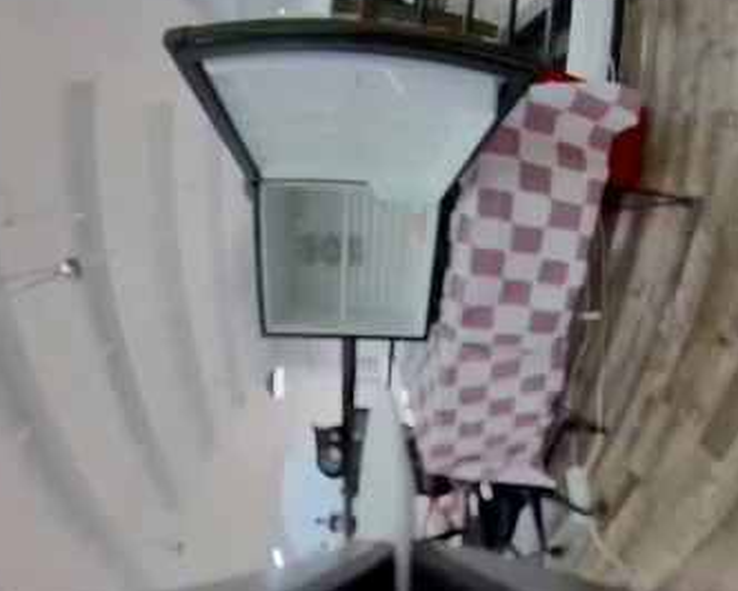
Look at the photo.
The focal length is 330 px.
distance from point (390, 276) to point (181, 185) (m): 3.82
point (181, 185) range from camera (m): 3.84
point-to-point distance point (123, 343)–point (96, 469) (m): 1.36
